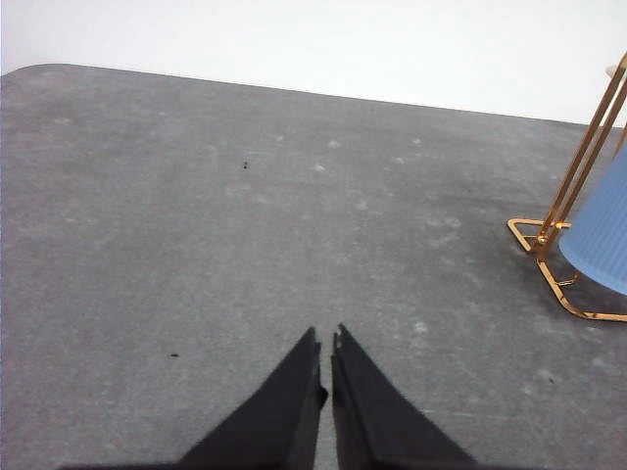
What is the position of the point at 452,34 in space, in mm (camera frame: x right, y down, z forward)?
(183, -291, 651)

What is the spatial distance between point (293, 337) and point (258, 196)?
174mm

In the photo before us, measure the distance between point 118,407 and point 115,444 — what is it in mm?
20

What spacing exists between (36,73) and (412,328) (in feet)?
2.08

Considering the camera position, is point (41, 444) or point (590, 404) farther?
point (590, 404)

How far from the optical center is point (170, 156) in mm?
455

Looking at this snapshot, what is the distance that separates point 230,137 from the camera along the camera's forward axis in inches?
20.23

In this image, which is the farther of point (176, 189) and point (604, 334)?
point (176, 189)

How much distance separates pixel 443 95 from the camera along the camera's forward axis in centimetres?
70.2

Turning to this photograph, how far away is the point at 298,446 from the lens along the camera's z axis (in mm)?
80

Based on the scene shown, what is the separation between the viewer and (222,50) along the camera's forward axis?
0.67 metres

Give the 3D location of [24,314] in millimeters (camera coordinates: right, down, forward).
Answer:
(-175, 47, 260)

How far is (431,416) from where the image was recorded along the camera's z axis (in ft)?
0.77

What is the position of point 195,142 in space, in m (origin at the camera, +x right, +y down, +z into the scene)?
(-0.144, -0.101, 0.491)

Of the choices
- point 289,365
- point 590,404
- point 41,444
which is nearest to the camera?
point 289,365

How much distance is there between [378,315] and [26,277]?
228mm

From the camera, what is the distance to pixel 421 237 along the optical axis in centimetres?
38.3

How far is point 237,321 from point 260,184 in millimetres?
184

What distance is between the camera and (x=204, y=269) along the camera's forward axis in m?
0.31

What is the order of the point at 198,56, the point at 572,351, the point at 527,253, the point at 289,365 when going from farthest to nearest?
the point at 198,56, the point at 527,253, the point at 572,351, the point at 289,365

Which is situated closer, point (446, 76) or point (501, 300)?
point (501, 300)

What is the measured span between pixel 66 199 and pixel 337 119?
0.35 metres

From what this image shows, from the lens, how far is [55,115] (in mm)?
506
